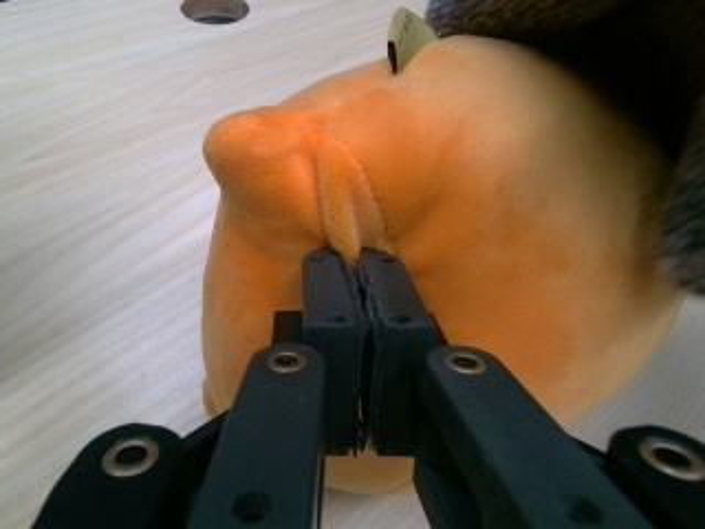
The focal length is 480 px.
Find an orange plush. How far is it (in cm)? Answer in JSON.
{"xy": [461, 164], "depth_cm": 11.3}
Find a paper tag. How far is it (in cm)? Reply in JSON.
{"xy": [410, 34], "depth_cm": 11.7}
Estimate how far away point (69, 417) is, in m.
0.166
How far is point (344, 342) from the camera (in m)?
0.078
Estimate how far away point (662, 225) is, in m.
0.101
